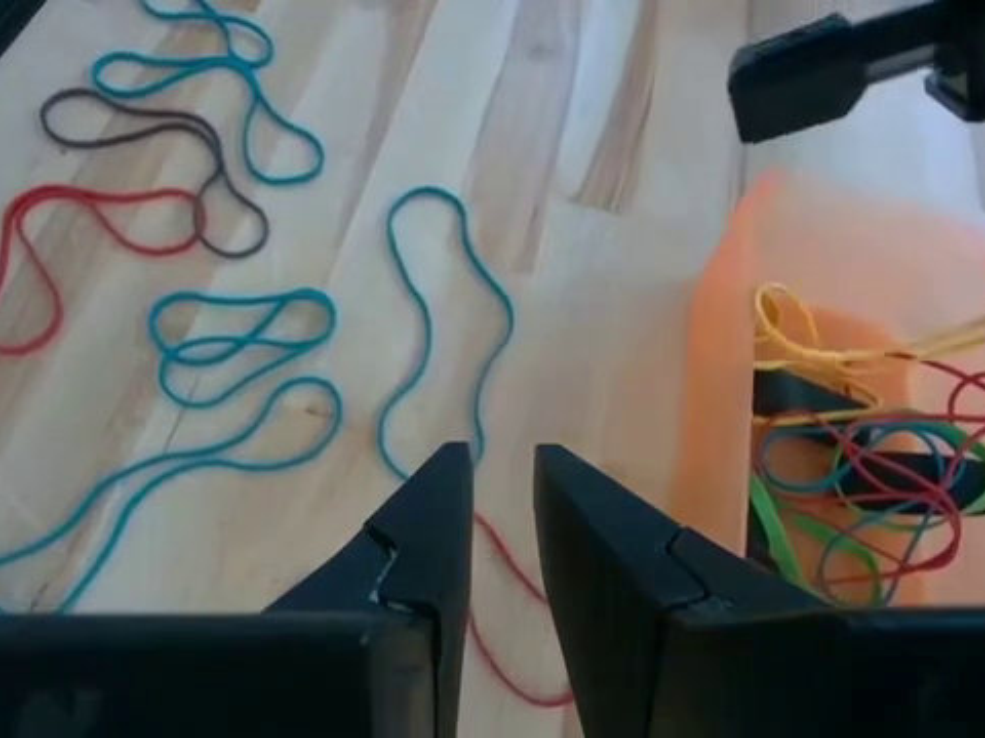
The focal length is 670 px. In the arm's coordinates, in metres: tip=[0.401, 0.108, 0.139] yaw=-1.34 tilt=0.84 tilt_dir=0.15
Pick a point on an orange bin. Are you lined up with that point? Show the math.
Orange bin: at (901, 269)
Spot straight below the gripper: (446, 603)
Error right in the image ≈ 0.204 m
Error up in the image ≈ 0.143 m
Image right, in the arm's axes = (cos(yaw), sin(yaw)) = (cos(-1.34), sin(-1.34)) = (0.229, -0.973)
Image up, in the arm's axes = (-sin(yaw), cos(yaw)) = (0.973, 0.229)
Move = error right × image right + error up × image up = 0.204 × (0.229, -0.973) + 0.143 × (0.973, 0.229) = (0.186, -0.166) m
Goal = tip + move = (0.401, 0.108) + (0.186, -0.166) = (0.587, -0.058) m
Length of the move = √(0.186² + (-0.166)²) = 0.249 m
Lined up (within 0.02 m)? 0.249 ≥ 0.02, so no
